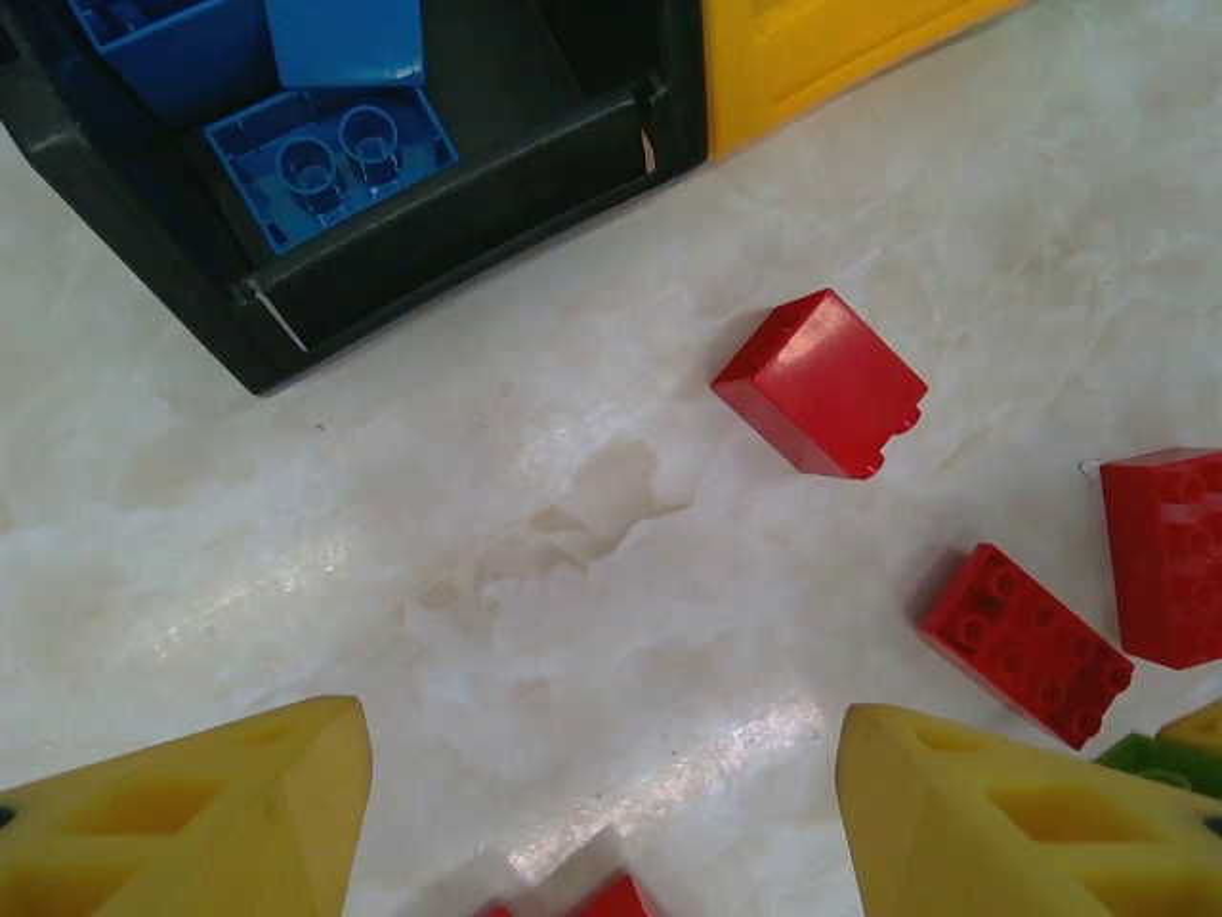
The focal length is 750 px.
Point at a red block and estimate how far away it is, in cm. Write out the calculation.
Location: (999, 625)
Opposite edges: (996, 692), (1063, 606)
Size in the image = sqrt((1063 - 996)**2 + (692 - 606)**2) = 109 px
Physical size ~ 3.2 cm
Distance = focal length * physical size / size in the image = 750 * 3.2 / 109 = 22.0 cm
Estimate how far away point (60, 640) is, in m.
0.19
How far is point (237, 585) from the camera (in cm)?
19.5
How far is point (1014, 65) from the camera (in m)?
0.23
